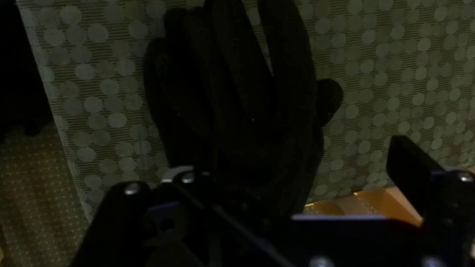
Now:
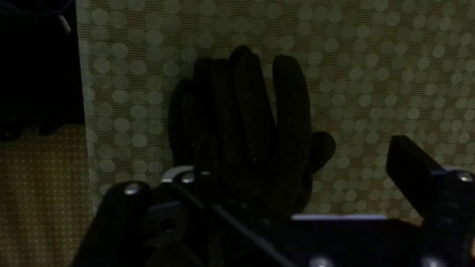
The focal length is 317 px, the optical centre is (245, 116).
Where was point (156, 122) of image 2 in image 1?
[133, 96]
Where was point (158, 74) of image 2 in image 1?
[124, 39]
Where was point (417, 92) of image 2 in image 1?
[426, 19]
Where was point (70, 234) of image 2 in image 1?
[79, 231]
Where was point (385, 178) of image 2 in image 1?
[399, 121]
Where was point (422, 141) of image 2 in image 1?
[436, 75]
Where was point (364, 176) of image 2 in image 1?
[376, 124]
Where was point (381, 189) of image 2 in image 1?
[396, 134]
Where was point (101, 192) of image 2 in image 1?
[87, 185]
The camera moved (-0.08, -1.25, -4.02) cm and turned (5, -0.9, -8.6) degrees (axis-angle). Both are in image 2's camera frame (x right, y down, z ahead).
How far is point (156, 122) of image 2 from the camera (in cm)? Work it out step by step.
Same point in image 1: (133, 96)
Lens distortion: small
With the camera's turn undone = (133, 96) rotated by (-5, 0.9, 8.6) degrees = (141, 108)
Shift in x = 141 - 156 = -15 px
Pixels from centre = 141 - 245 = -104 px
Depth = (focal length * move right - pixels from centre * move ahead) / shift = (317 * (-0.08) - (-104) * (-4.02)) / (-15) = (-25.36 - 418.08) / (-15) = -443.44 / (-15) = 29.6 cm
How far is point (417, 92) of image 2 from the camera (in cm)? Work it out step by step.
Same point in image 1: (426, 19)
Lens distortion: small
With the camera's turn undone = (426, 19) rotated by (-5, 0.9, 8.6) degrees = (440, 76)
Shift in x = 440 - 417 = 23 px
Pixels from centre = 440 - 245 = 195 px
Depth = (focal length * move right - pixels from centre * move ahead) / shift = (317 * (-0.08) - 195 * (-4.02)) / 23 = (-25.36 - (-783.9)) / 23 = 758.54 / 23 = 33.0 cm
